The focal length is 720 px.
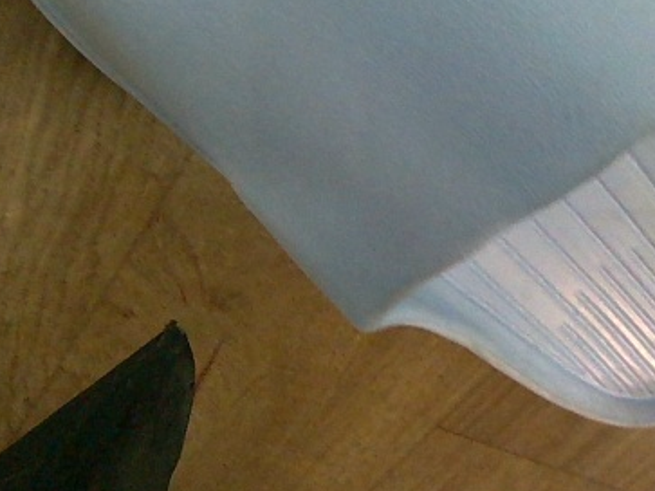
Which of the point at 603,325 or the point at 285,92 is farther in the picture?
the point at 603,325

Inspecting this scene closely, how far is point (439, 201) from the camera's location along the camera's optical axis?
0.319ft

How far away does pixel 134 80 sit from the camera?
11.4cm

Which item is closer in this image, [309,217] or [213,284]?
[309,217]

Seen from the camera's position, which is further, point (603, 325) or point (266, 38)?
point (603, 325)

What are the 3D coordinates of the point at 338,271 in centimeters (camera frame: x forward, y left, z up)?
(11.0, -0.2, -0.4)

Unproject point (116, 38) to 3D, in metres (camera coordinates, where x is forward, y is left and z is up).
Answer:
(0.107, 0.031, 0.030)

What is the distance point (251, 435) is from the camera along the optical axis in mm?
219

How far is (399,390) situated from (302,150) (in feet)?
0.410

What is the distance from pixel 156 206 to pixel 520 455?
149 millimetres

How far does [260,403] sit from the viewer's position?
21.1 centimetres

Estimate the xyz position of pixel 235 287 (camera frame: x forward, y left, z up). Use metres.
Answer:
(0.182, 0.022, -0.010)

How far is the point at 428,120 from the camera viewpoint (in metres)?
0.094

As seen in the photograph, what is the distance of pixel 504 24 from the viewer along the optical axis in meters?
0.088

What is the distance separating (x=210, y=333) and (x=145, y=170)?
51 mm

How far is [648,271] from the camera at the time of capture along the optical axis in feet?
0.528

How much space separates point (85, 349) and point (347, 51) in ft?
0.410

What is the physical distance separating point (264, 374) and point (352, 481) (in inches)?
2.33

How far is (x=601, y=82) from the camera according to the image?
8.8cm

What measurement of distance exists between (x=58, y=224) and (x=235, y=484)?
10.8 cm

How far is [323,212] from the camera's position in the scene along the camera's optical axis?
0.350 feet
